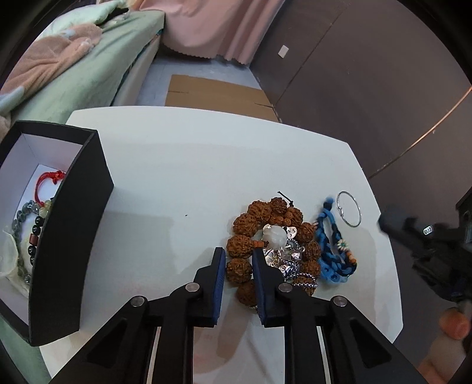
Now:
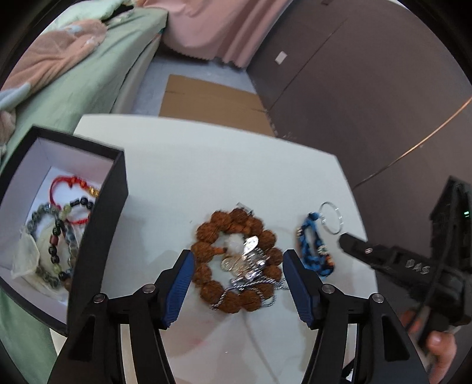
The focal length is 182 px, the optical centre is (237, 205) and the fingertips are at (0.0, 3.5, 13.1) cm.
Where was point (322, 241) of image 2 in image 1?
[341, 235]
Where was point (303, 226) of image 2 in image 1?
[320, 217]
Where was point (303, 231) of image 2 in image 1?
[319, 224]
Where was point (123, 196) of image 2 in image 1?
[105, 186]
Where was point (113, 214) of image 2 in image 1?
[92, 204]
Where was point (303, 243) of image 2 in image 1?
[320, 237]
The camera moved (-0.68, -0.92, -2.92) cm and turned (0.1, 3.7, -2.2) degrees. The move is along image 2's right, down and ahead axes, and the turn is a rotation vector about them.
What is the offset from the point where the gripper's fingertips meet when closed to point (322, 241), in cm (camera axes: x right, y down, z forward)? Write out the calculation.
Match in image 1: (341, 235)
Lens distortion: too large to triangulate
Estimated depth ≈ 20.7 cm
Right of the camera ≈ 10.6 cm
Down from the camera ≈ 4.5 cm
From the fingertips = (right, down, depth) − fingertips = (10.6, 4.5, 20.7) − (0.0, 3.5, 13.1) = (10.6, 1.0, 7.6) cm
Would closing now pinch that exact spot? no
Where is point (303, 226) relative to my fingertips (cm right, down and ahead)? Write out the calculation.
Match in image 1: (320, 217)
Lens distortion: small
Corrected for the turn = (320, 217) rotated by (-0.1, -3.7, 2.2) degrees = (306, 220)
Shift in y = 220 − 226 = -6 px, too small to triangulate
Estimated depth ≈ 20.6 cm
Right of the camera ≈ 7.9 cm
Down from the camera ≈ 2.5 cm
From the fingertips = (right, down, depth) − fingertips = (7.9, 2.5, 20.6) − (0.0, 3.5, 13.1) = (7.9, -1.0, 7.5) cm
Would closing now pinch that exact spot? no
